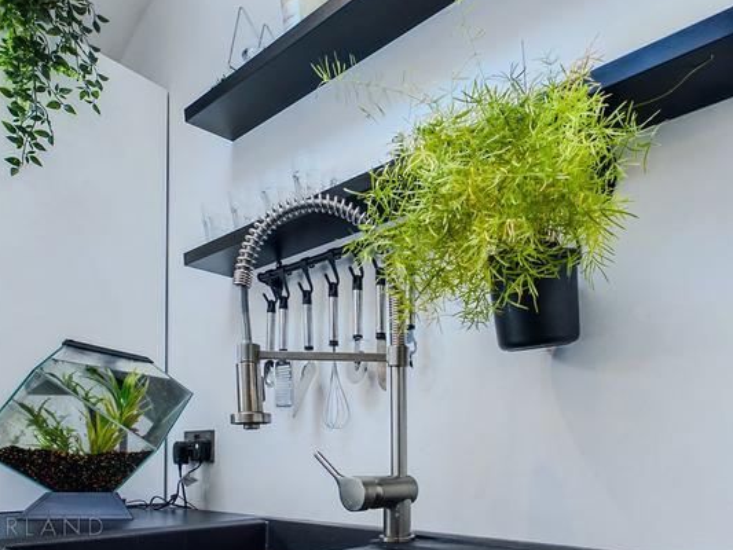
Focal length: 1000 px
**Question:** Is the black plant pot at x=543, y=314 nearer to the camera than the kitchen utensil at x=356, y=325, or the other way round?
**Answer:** The black plant pot.

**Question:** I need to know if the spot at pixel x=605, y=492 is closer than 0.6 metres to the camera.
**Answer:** No.

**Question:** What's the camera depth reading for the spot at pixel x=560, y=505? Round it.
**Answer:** 1.4 metres.

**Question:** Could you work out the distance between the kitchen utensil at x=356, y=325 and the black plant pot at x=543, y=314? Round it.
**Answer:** 0.6 metres.

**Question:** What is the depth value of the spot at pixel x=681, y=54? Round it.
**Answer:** 1.2 metres.

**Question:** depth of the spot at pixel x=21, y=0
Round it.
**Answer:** 2.2 metres.

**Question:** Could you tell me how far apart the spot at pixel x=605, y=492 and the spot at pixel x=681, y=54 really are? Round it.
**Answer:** 0.6 metres.

